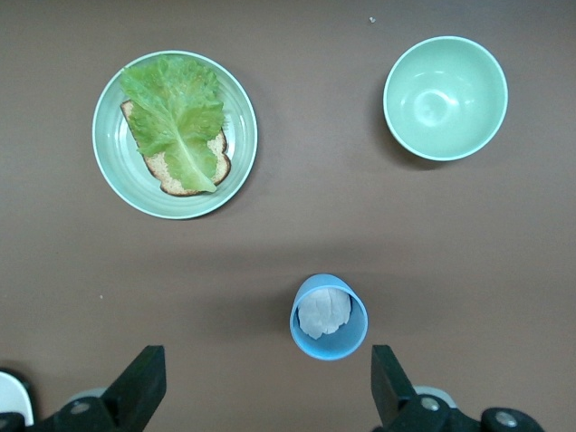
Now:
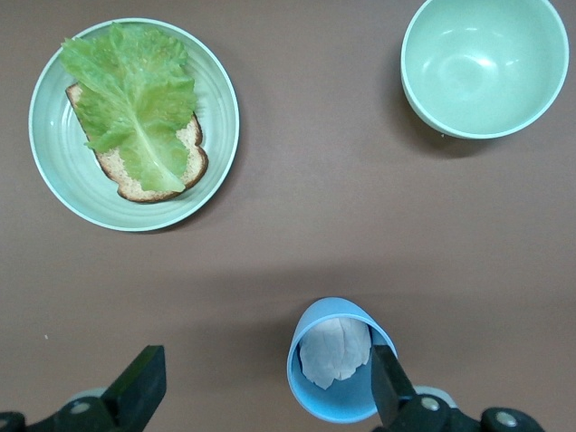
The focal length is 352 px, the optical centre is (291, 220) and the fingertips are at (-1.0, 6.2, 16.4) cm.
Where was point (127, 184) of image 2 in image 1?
[167, 181]
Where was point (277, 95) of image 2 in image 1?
[287, 114]
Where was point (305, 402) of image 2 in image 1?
[303, 346]
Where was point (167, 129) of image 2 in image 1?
[201, 140]
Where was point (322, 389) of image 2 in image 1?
[314, 339]
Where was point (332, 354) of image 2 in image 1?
[322, 315]
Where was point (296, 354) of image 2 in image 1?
[296, 315]
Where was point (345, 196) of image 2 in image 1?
[337, 196]
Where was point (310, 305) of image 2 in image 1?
[306, 279]
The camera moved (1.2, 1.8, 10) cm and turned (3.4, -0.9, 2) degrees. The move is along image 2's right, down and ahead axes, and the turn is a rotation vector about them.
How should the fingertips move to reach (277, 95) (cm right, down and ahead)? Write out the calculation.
Match in image 1: (287, 114)
Lens distortion: small
Without the rotation = (287, 114) rotated by (-3.4, 0.9, -2) degrees = (289, 137)
Shift in y = 137 - 95 = 42 px
Pixels from centre = 137 - 220 = -83 px
Depth = (focal length × move down - pixels from centre × move ahead) / shift = (352 × 1.8 - (-83) × 10) / 42 = (633.6 - (-830)) / 42 = 1463.6 / 42 = 34.8 cm
Right of the camera = (x - centre x) × depth / focal length = (277 - 291) × 34.8 / 352 = -1.4 cm
Down from the camera = (y - centre y) × depth / focal length = (95 - 220) × 34.8 / 352 = -12.4 cm
From the fingertips = (right, down, depth) - fingertips = (-1.4, -12.4, 34.8) - (-1.0, 6.2, 16.4) = (-0.4, -18.6, 18.4) cm
Between the fingers? no
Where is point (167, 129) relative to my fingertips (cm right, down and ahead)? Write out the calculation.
Match in image 1: (201, 140)
Lens distortion: small
Without the rotation = (201, 140) rotated by (-3.4, 0.9, -2) degrees = (206, 165)
Shift in x = 206 - 167 = 39 px
Pixels from centre = 206 - 291 = -85 px
Depth = (focal length × move right - pixels from centre × move ahead) / shift = (352 × 1.2 - (-85) × 10) / 39 = (422.4 - (-850)) / 39 = 1272.4 / 39 = 32.6 cm
Right of the camera = (x - centre x) × depth / focal length = (167 - 291) × 32.6 / 352 = -11.5 cm
Down from the camera = (y - centre y) × depth / focal length = (129 - 220) × 32.6 / 352 = -8.4 cm
From the fingertips = (right, down, depth) - fingertips = (-11.5, -8.4, 32.6) - (-1.0, 6.2, 16.4) = (-10.5, -14.6, 16.2) cm
Between the fingers? no
